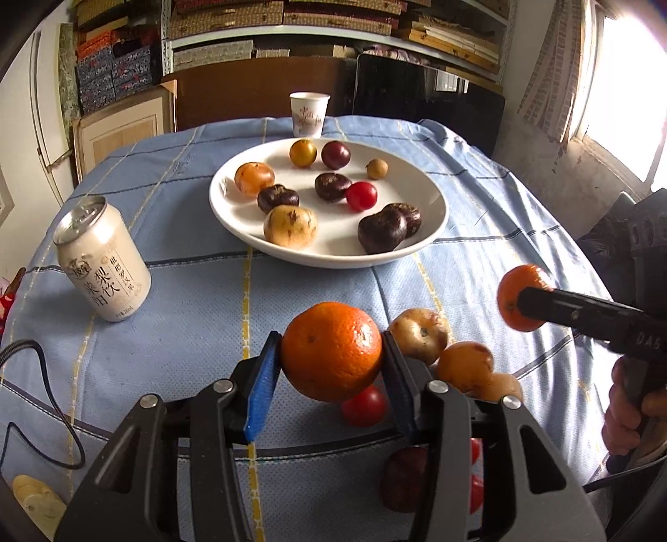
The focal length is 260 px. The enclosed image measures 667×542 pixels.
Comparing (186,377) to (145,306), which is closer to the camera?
(186,377)

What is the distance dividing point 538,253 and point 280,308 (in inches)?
12.88

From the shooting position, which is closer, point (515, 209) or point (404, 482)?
point (404, 482)

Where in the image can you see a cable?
(51,397)

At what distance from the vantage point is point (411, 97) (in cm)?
101.6

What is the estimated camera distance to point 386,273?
0.222 meters

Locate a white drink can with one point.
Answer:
(102, 265)

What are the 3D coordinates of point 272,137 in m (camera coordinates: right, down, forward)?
(-0.110, -0.262, 0.430)

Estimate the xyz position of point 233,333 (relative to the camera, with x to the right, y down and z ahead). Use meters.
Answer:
(-0.070, 0.042, 0.173)

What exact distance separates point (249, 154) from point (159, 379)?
10.83 inches

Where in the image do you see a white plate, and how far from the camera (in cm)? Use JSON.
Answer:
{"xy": [430, 188], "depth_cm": 28.2}

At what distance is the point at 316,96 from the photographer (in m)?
0.406

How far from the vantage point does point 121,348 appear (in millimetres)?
147

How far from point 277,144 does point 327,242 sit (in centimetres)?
19.0

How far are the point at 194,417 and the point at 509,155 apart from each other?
72.12 inches

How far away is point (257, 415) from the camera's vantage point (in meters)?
0.074

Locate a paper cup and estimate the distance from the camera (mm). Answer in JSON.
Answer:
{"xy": [309, 115], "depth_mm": 390}

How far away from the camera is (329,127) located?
0.473 meters

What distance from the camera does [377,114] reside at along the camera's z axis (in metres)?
1.074

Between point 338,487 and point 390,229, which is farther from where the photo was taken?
point 390,229

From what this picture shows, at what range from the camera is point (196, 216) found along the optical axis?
0.254 metres
